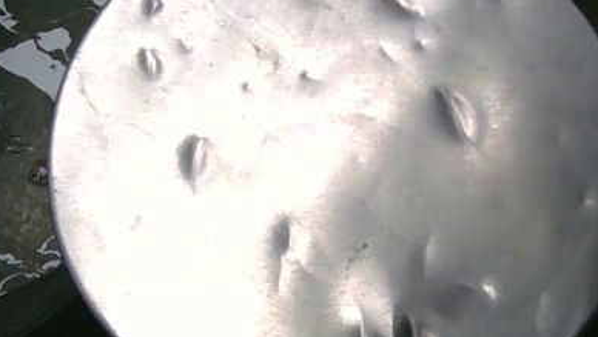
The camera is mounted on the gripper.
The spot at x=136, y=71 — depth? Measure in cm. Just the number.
9.6

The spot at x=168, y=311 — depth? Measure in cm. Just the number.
8.4

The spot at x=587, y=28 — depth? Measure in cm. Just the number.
9.5

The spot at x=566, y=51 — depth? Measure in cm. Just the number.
9.4

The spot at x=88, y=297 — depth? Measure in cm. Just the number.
8.5

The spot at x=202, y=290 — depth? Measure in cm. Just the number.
8.5

